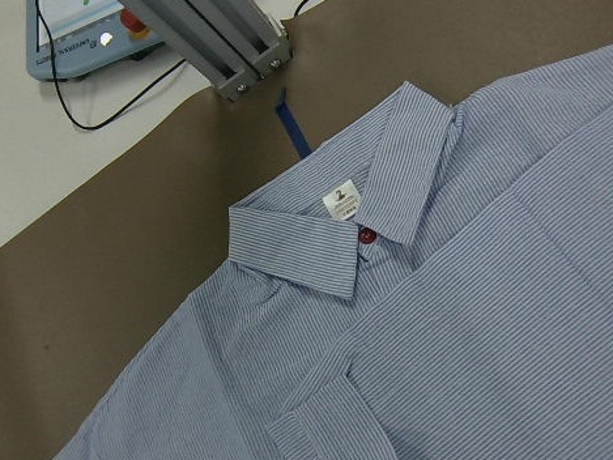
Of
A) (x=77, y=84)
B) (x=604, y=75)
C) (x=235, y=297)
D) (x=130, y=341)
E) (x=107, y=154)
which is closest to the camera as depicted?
(x=604, y=75)

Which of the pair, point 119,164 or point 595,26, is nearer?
point 595,26

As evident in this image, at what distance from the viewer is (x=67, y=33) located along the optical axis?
73.5 cm

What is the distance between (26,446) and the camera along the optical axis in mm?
508

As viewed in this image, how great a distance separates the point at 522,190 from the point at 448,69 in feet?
0.357

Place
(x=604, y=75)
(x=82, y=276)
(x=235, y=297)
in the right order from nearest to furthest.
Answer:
(x=604, y=75) → (x=235, y=297) → (x=82, y=276)

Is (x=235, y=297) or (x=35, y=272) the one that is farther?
(x=35, y=272)

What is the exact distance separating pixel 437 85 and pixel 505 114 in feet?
0.192

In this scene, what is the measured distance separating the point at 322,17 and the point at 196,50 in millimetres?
109

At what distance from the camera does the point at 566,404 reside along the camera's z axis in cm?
34.0

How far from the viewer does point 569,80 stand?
39.4 cm

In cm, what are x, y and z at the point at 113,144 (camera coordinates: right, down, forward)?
(-21.8, -9.6, 70.4)

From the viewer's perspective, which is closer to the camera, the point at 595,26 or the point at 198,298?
the point at 595,26

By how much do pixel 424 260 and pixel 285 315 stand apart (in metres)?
0.109

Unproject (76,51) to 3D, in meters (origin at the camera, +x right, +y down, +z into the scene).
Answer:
(-0.264, -0.205, 0.722)

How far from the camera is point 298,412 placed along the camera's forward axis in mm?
407

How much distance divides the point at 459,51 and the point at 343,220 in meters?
0.147

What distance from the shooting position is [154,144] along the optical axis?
53.2 centimetres

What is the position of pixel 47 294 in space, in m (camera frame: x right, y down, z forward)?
(-0.226, 0.057, 0.541)

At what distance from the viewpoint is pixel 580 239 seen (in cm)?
36.0

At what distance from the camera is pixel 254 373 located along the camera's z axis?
43.7 cm

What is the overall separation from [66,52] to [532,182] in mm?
574

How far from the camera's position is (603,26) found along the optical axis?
39.5 centimetres
